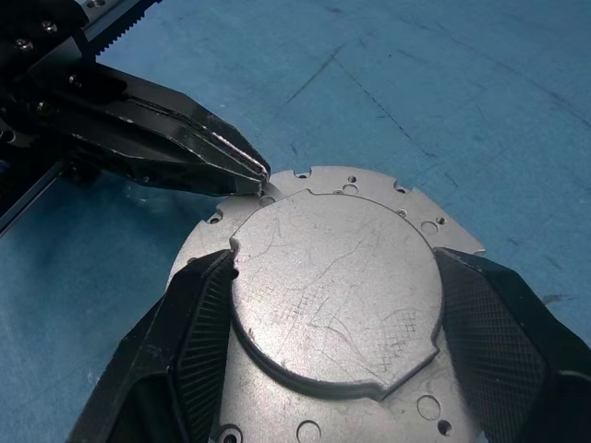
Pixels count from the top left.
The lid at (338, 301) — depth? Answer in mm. It's roughly 92 mm from the lens.
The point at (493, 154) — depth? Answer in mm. It's roughly 172 mm from the lens.
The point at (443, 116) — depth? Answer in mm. It's roughly 186 mm from the lens.
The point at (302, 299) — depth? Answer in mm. It's roughly 93 mm from the lens.
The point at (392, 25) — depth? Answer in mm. It's roughly 231 mm from the lens.
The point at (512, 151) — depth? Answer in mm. It's roughly 173 mm from the lens.
